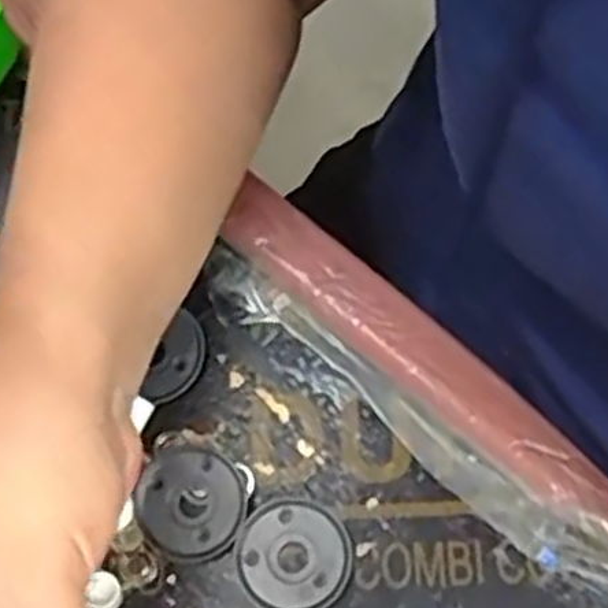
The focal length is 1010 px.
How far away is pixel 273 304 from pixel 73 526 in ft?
0.494

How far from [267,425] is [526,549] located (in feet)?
0.361

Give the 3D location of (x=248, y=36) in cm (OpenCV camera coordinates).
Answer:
(-2.1, -10.0, 37.9)

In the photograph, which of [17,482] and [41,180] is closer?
[17,482]

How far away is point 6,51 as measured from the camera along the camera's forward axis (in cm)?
43.5

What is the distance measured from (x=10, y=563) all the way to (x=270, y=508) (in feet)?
0.409

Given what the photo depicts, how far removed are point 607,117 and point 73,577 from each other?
0.188m

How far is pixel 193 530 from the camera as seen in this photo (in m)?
0.379

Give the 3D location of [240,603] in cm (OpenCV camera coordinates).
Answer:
(-2.4, 11.3, 37.6)

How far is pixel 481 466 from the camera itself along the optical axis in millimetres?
386

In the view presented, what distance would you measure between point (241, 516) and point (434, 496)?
0.074m

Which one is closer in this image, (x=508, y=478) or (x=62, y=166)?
(x=62, y=166)

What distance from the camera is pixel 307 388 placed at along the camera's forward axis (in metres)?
0.401

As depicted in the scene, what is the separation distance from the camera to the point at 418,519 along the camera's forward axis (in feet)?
1.257

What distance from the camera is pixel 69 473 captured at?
288 millimetres

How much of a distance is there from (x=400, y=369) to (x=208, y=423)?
0.079 m

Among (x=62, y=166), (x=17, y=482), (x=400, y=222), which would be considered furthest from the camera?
(x=400, y=222)

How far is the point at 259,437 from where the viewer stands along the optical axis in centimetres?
39.6

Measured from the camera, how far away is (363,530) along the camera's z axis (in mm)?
383

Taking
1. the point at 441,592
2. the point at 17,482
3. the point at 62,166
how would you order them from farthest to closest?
the point at 441,592, the point at 62,166, the point at 17,482

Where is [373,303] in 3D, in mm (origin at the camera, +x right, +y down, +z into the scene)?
(28, 0, 402)

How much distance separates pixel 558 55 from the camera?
0.801 feet
